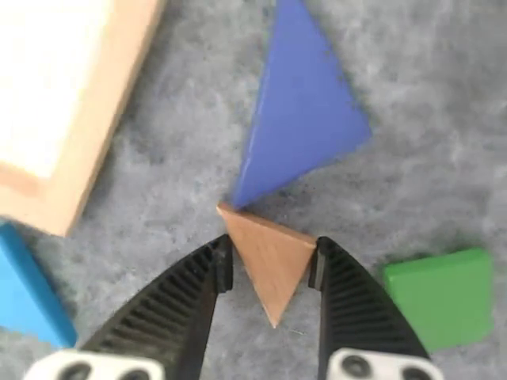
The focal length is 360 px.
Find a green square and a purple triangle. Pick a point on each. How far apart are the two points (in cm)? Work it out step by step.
Green square: at (442, 293), depth: about 13.1 cm
Purple triangle: at (309, 122), depth: about 11.4 cm
Difference in the image plane: about 7.8 cm
Depth difference = 13.1 - 11.4 = 1.7 cm
Distance = sqrt(difference in the image plane^2 + depth difference^2) = sqrt(7.8^2 + 1.7^2) = 8.0 cm
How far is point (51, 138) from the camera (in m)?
0.11
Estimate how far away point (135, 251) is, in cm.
12.9
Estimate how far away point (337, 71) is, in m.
0.11
